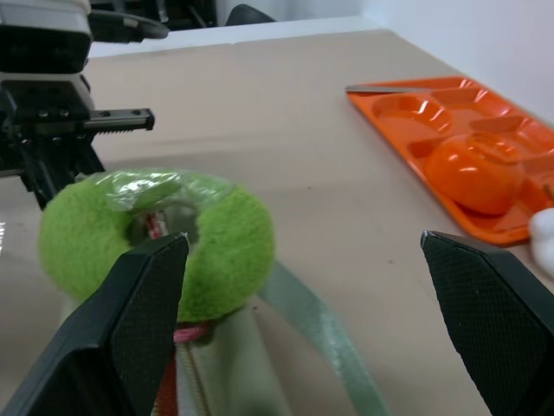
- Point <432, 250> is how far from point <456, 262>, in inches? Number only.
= 0.5
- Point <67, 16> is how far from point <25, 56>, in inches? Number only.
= 1.2
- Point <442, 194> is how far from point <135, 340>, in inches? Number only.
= 13.4
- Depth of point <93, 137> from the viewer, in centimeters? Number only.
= 20.4
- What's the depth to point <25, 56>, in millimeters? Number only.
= 172
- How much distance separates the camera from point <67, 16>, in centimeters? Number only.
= 17.4
